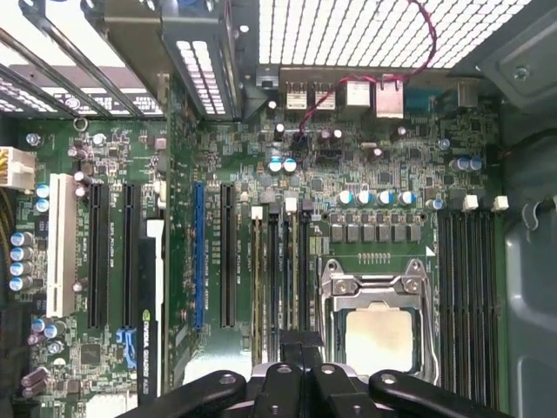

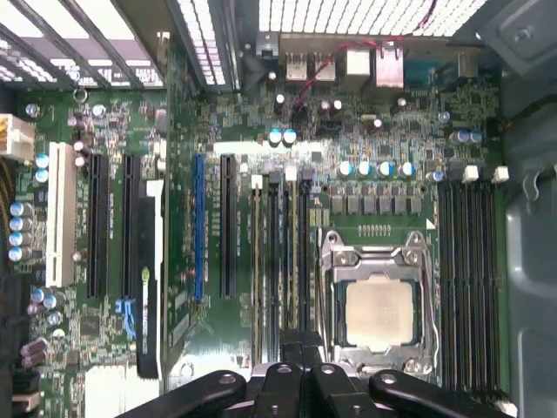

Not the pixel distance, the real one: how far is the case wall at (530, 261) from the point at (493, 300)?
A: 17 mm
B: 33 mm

B

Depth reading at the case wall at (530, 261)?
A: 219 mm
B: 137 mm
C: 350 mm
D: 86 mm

A

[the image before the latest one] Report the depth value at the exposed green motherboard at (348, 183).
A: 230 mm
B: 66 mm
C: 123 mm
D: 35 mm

A

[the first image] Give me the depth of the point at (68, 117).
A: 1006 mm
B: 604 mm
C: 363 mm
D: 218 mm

D

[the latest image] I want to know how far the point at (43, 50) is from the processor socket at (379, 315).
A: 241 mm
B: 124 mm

A

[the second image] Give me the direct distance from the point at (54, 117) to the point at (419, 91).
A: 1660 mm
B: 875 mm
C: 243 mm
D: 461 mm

C

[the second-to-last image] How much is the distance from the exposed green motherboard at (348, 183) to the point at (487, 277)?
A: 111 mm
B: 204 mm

A

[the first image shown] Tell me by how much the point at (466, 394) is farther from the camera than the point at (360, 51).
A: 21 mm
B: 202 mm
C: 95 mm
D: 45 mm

D

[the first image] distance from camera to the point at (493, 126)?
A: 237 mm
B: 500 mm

A

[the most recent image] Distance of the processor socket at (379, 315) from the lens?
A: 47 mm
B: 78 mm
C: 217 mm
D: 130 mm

C

